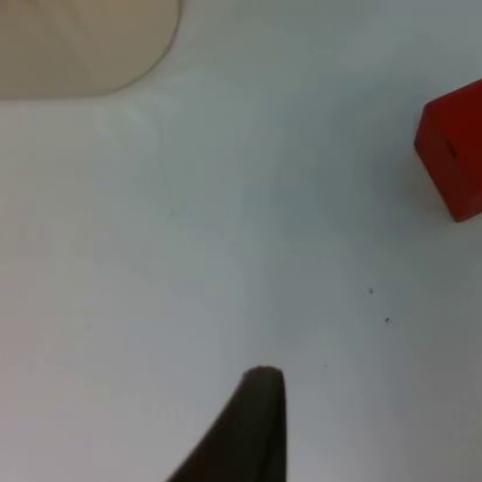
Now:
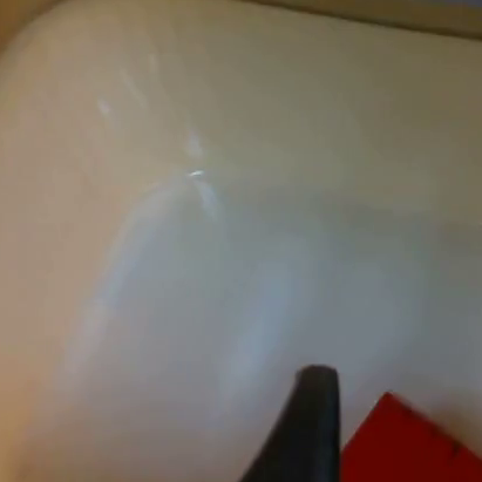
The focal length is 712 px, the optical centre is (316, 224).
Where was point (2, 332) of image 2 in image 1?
out of view
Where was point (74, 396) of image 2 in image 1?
out of view
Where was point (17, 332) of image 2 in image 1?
out of view
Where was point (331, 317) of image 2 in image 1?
out of view
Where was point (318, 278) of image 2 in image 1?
out of view
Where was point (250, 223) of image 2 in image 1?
out of view
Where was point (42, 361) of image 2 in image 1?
out of view
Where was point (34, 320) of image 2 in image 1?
out of view
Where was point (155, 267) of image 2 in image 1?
out of view
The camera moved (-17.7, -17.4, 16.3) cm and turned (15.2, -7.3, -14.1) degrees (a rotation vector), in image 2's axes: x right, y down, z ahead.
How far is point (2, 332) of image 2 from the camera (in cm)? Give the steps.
Same point in image 1: out of view, so can't triangulate
Depth ~ 31.5 cm
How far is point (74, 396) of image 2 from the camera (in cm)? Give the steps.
Same point in image 1: out of view, so can't triangulate
Depth ~ 33.9 cm
